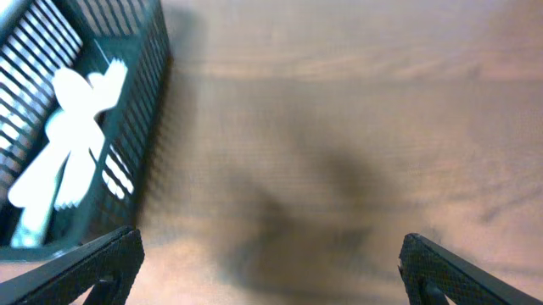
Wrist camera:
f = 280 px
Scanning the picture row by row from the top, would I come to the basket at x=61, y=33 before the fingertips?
yes
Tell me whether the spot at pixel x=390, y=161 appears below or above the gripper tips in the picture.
above
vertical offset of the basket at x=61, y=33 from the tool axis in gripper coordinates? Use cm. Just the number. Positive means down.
-6.5
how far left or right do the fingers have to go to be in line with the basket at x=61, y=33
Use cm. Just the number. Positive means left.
22.9
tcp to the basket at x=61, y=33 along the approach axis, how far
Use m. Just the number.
0.252
